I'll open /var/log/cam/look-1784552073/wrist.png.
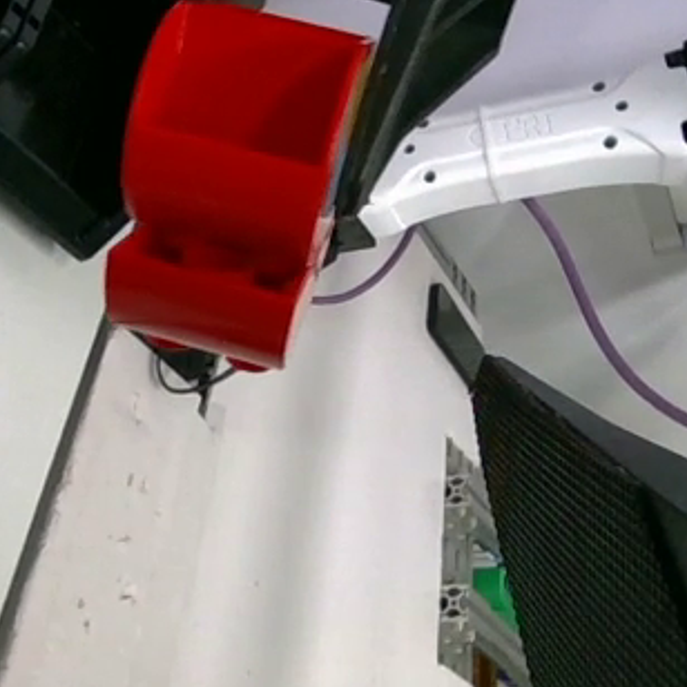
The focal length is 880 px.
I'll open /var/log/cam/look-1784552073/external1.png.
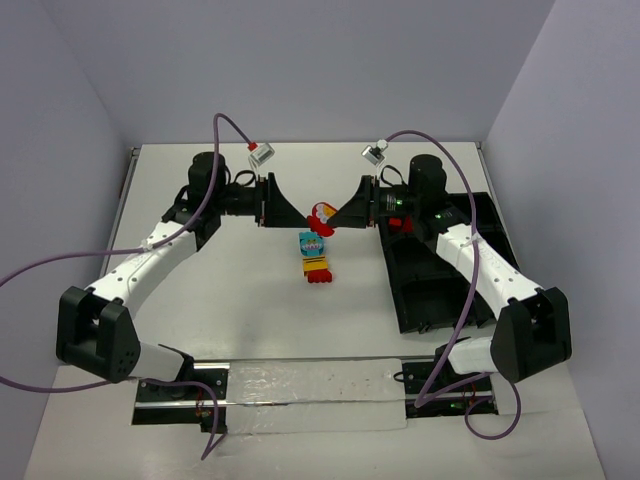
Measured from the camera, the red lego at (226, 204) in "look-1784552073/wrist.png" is 13 centimeters away.
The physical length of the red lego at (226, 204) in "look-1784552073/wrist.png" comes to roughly 5 centimeters.
